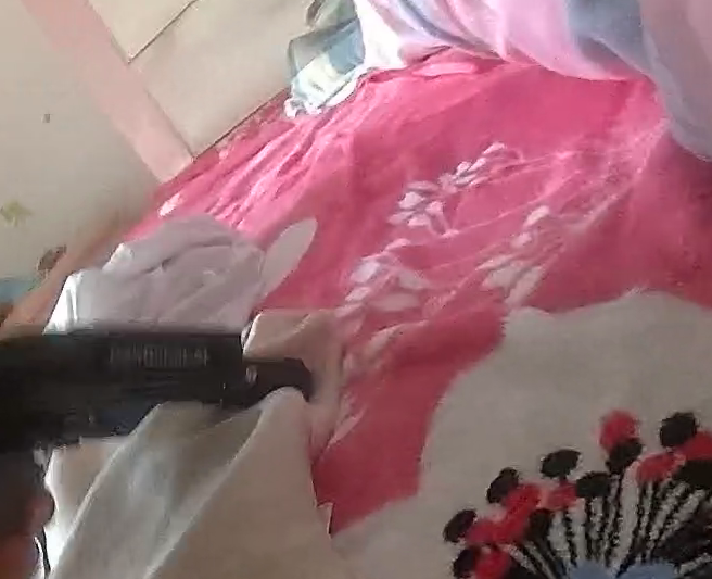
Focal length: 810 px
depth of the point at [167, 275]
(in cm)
About 49.2 cm.

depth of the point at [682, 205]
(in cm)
About 22.9 cm.

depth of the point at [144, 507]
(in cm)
About 23.7 cm.

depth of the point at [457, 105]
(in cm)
About 49.8 cm.

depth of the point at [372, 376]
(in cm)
About 27.9 cm.

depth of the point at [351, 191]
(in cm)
About 47.9 cm.

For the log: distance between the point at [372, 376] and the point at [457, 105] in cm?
About 26.9 cm.

